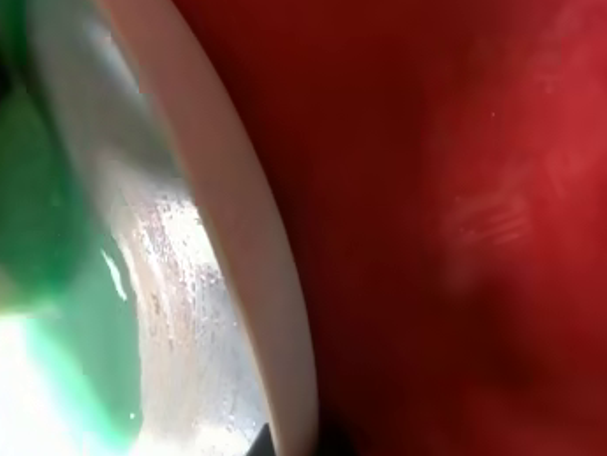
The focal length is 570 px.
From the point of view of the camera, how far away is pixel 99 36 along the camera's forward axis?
8.9 cm

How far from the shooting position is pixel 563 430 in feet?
0.227

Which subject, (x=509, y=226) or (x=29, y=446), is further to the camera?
(x=29, y=446)

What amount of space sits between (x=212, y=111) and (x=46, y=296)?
0.070 meters

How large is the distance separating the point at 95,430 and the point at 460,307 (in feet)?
0.344

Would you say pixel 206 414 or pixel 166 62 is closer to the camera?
pixel 166 62

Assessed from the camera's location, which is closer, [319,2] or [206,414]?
[319,2]

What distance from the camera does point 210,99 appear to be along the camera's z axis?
0.258ft

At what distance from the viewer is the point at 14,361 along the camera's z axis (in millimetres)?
154

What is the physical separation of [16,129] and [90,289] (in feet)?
0.115

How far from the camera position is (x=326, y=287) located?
0.279 feet

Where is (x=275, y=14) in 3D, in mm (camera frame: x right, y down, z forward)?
(-4, -28, 76)

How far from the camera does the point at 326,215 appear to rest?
0.081 m

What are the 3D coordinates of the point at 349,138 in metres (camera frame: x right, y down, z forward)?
(0.006, -0.012, 0.075)

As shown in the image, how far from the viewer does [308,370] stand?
82 mm

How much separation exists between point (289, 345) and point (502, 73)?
4.4 centimetres

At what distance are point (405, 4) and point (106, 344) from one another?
9.3cm

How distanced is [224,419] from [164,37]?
66mm

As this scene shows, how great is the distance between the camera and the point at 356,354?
0.085 m

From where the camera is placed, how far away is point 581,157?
0.194 feet

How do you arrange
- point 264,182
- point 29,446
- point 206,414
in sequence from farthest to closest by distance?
1. point 29,446
2. point 206,414
3. point 264,182

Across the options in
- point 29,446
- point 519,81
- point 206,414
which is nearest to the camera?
point 519,81

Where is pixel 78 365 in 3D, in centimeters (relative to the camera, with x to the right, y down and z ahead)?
(-5.3, 3.2, 13.3)
